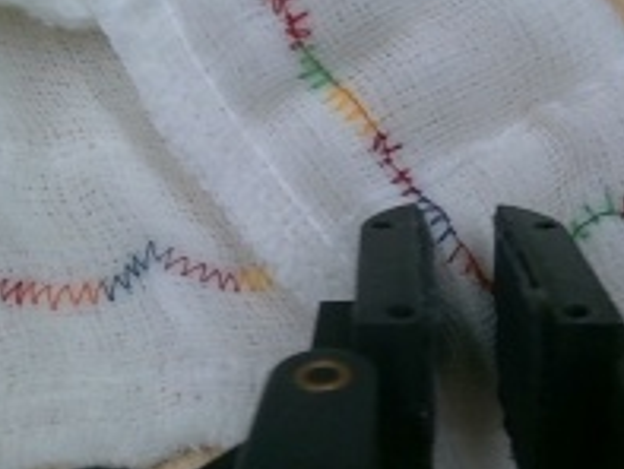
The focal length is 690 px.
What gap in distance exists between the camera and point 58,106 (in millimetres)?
114

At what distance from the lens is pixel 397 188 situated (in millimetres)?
97

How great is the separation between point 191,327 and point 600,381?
0.053m

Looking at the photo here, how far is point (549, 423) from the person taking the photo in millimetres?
70

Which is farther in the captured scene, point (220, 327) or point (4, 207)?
point (4, 207)

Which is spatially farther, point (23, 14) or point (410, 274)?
point (23, 14)

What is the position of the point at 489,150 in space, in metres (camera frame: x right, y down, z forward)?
(0.026, -0.012, 0.098)

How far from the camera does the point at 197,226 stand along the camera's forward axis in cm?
10.1

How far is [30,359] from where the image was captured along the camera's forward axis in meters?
0.114

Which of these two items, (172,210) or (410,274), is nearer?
(410,274)

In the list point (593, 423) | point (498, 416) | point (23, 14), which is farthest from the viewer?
point (23, 14)

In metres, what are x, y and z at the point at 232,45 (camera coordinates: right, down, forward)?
(-0.011, -0.028, 0.102)

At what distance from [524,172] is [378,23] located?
0.030 meters

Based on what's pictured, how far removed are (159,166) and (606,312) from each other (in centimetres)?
6.6

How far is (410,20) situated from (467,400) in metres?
0.054

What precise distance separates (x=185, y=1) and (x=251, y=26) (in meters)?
0.012

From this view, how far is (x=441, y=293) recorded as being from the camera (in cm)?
9.4

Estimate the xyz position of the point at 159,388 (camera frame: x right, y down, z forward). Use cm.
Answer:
(-2.0, 2.0, 9.5)

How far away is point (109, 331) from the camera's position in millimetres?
115

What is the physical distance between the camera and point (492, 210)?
0.096m

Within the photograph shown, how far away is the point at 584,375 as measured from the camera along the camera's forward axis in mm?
69

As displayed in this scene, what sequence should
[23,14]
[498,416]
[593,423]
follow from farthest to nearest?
[23,14], [498,416], [593,423]

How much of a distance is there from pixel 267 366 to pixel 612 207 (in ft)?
0.175
